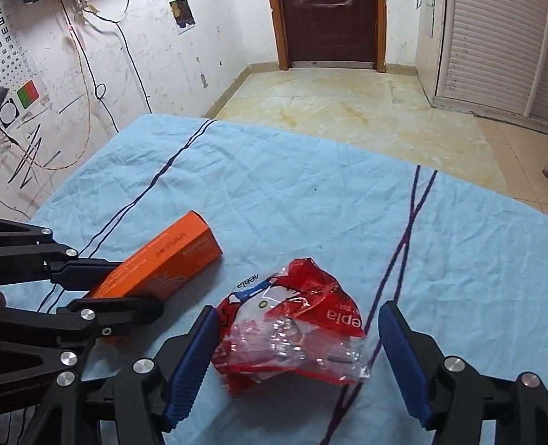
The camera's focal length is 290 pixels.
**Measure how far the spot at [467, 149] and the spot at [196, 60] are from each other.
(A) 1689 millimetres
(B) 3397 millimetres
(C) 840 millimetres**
A

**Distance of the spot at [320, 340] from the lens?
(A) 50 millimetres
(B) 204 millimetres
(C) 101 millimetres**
C

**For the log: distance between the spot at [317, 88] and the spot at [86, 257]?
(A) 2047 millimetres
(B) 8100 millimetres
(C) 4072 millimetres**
A

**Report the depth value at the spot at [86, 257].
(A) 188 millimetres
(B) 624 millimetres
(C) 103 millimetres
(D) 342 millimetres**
A

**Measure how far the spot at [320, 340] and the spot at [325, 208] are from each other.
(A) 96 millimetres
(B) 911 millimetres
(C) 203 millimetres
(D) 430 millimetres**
A

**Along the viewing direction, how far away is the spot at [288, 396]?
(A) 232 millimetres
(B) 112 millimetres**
B

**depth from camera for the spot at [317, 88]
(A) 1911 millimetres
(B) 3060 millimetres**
A

